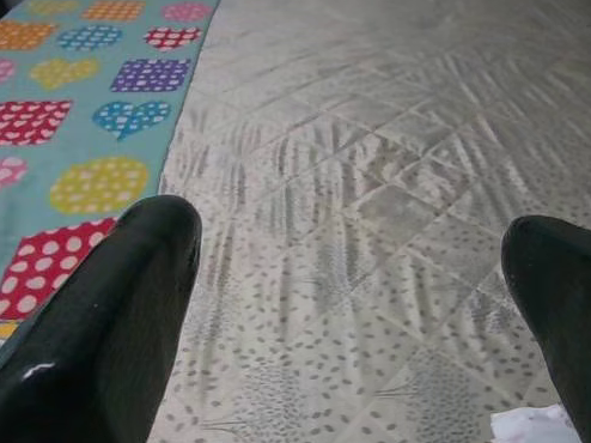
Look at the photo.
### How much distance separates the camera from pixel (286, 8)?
roughly 1.212 metres

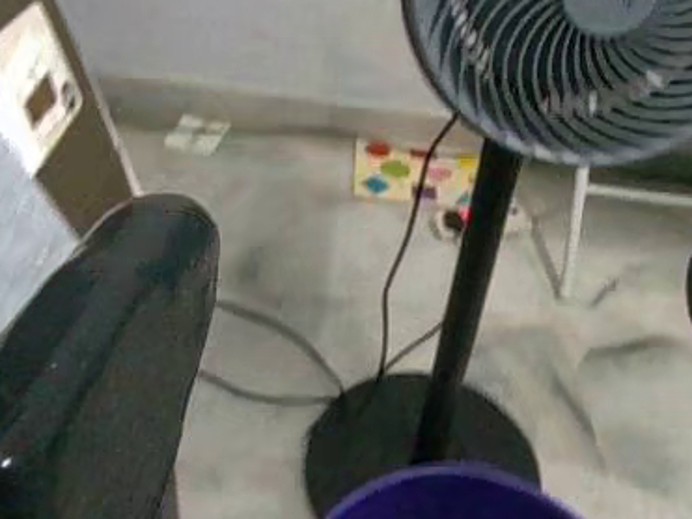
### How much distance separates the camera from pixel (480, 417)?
roughly 1.009 metres

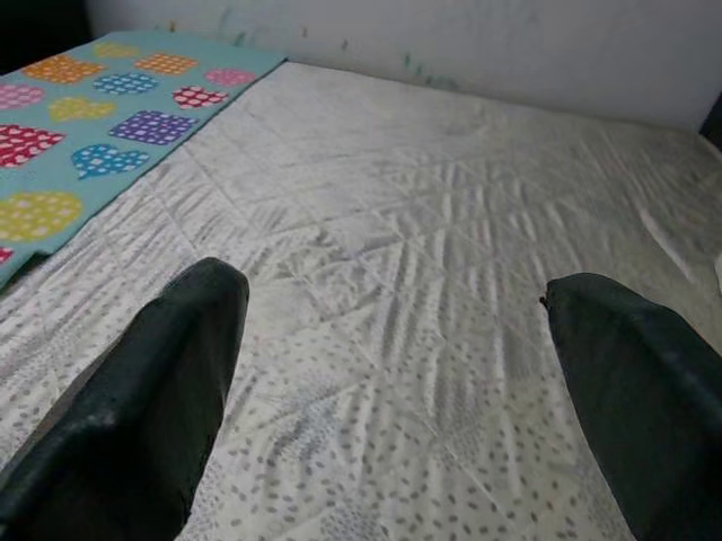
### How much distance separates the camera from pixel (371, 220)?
roughly 0.751 metres

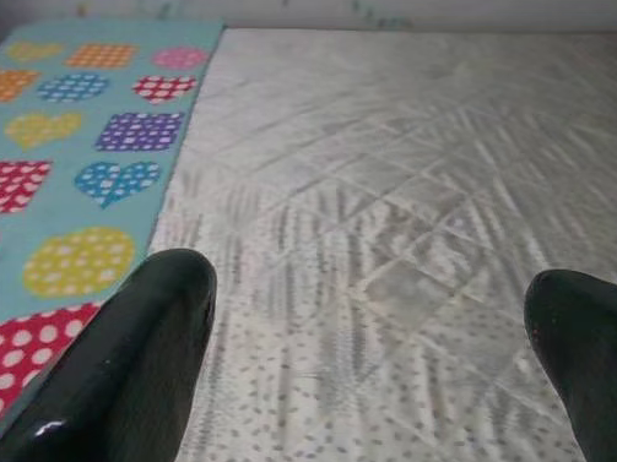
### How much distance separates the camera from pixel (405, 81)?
roughly 1.095 metres

